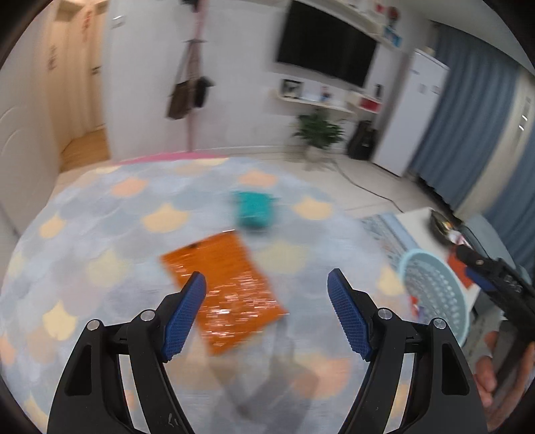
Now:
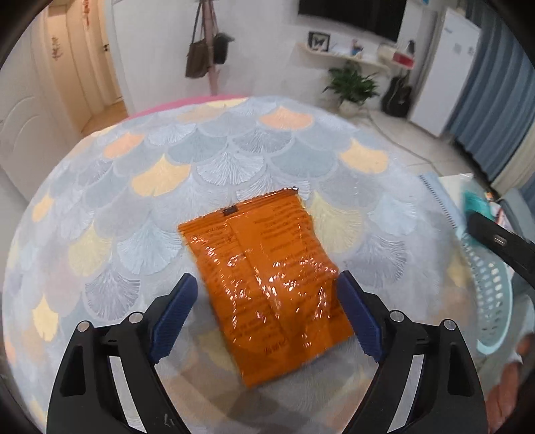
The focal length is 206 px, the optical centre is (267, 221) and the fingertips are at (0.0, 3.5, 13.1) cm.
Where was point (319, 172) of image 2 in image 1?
[277, 220]
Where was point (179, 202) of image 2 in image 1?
[183, 238]
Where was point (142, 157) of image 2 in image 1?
[148, 200]
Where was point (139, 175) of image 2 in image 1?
[148, 215]
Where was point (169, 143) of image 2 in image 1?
[169, 192]
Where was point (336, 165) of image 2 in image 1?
[290, 215]
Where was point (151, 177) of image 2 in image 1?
[158, 218]
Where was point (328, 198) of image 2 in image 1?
[282, 238]
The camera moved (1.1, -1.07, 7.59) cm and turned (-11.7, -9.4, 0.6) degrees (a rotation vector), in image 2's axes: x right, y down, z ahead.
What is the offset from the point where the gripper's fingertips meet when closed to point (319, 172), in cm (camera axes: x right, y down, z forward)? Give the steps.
In image 1: (277, 220)
Lens distortion: small
With the camera's turn undone = (277, 220) rotated by (11.7, 9.4, -0.6) degrees = (312, 176)
Shift in x = 312 - 319 = -7 px, too small to triangulate
Depth ≈ 16.9 cm
Right of the camera ≈ 4.5 cm
Down from the camera ≈ -4.2 cm
From the fingertips = (right, down, depth) - fingertips = (4.5, -4.2, 16.9) - (0.0, 3.5, 13.1) = (4.5, -7.7, 3.8) cm
Would closing now pinch that exact spot? no
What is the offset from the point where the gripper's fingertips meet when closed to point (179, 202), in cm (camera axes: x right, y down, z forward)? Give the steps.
In image 1: (183, 238)
Lens distortion: small
With the camera's turn undone = (183, 238) rotated by (11.7, 9.4, -0.6) degrees = (220, 197)
Shift in x = 220 - 179 = 41 px
Pixels from centre = 220 - 267 = -47 px
Depth = (focal length · move right - pixels from centre · move ahead) / shift = (206 · 1.1 - (-47) · 7.59) / 41 = (226.6 - (-356.73)) / 41 = 583.33 / 41 = 14.2 cm
Right of the camera ≈ -6.5 cm
Down from the camera ≈ -1.4 cm
From the fingertips = (right, down, depth) - fingertips = (-6.5, -1.4, 14.2) - (0.0, 3.5, 13.1) = (-6.5, -4.9, 1.1) cm
Would closing now pinch that exact spot? no
